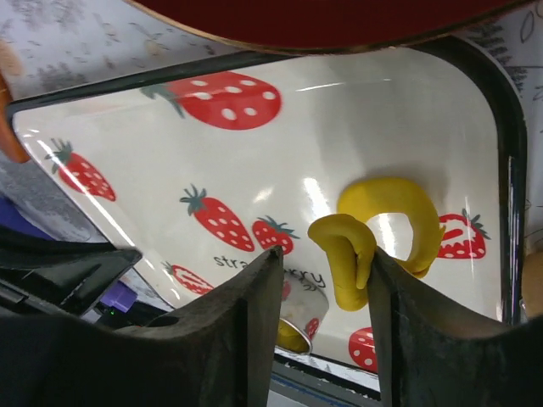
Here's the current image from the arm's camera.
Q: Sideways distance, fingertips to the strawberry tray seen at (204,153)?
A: Roughly 0.073 m to the left for the strawberry tray seen at (204,153).
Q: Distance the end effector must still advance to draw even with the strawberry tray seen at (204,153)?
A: Close to 0.085 m.
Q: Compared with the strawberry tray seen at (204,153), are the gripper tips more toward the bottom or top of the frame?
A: The gripper tips are nearer the bottom of the frame than the strawberry tray seen at (204,153).
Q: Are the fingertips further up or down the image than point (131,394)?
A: The fingertips are further up in the image.
